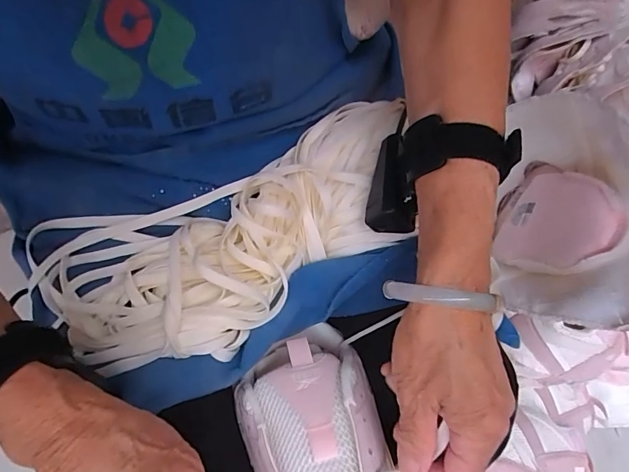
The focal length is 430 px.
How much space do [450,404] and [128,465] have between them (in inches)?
6.28

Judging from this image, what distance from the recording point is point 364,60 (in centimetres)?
36.6

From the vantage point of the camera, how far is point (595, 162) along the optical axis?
1.078 ft

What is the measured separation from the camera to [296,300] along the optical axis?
339 mm

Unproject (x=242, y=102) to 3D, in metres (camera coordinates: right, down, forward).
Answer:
(-0.048, -0.089, 0.286)

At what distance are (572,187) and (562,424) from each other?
10.99 inches

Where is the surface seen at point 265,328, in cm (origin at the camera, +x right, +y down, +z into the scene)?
(-3.6, 6.9, 31.8)

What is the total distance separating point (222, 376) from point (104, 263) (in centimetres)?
12.3

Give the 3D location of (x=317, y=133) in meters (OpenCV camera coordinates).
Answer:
(0.003, -0.083, 0.348)

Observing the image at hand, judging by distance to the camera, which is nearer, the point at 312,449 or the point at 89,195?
the point at 312,449

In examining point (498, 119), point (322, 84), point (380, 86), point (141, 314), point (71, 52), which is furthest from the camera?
point (380, 86)

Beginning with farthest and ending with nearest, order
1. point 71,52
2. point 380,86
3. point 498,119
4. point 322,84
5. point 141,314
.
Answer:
point 380,86, point 322,84, point 141,314, point 498,119, point 71,52

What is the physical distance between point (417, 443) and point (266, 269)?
0.159m

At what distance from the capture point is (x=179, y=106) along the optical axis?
0.896ft

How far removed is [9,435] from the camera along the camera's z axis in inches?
8.03

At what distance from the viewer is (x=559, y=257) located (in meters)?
0.310

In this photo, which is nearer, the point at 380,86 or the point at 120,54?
the point at 120,54

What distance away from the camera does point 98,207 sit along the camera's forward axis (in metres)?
0.322

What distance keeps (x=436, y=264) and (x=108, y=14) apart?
0.215 meters

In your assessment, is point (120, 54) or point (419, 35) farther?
point (419, 35)

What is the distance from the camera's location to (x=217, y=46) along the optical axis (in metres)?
0.254

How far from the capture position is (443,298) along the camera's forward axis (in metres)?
0.220

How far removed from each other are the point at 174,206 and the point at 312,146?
11.8cm
